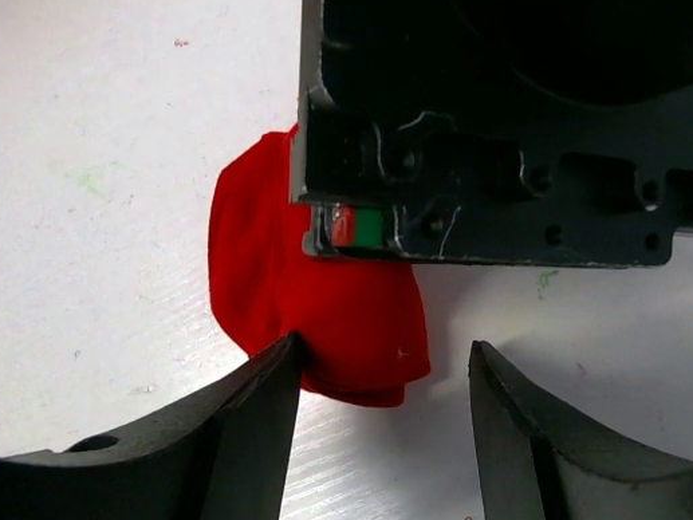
1. How far across, left or right, is the red fabric sock at column 357, row 311 from the jaws? Answer in a sentence.
The lateral offset of the red fabric sock at column 357, row 311 from the gripper fingertips is 0.7 cm to the left.
